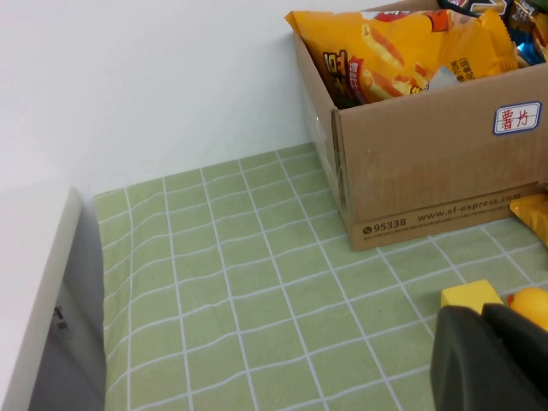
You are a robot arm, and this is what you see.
Depth of the spot at (x=300, y=14) minus depth of the spot at (x=348, y=117)? [cm] Roughly is fine.
Relative to the spot at (x=348, y=117), the spot at (x=300, y=14) is further back by 14 centimeters.
Depth of the spot at (x=195, y=254) minus depth of the spot at (x=519, y=155)? [cm] Roughly is fine.
Relative to the spot at (x=519, y=155), the spot at (x=195, y=254) is further back by 10 centimeters.
Depth of the spot at (x=422, y=381) minus depth of the spot at (x=475, y=390)? [cm] Roughly is fine.
Relative to the spot at (x=475, y=390), the spot at (x=422, y=381) is further back by 31 centimeters.
Please verify whether the lens is less than 30 centimeters from the spot at (x=349, y=44). Return a boolean.
False
Say how far the spot at (x=348, y=117) is from the spot at (x=349, y=44). [cm] Roughly is fine.
The segment joining the spot at (x=348, y=117) and the spot at (x=349, y=44) has a length of 13 centimeters.
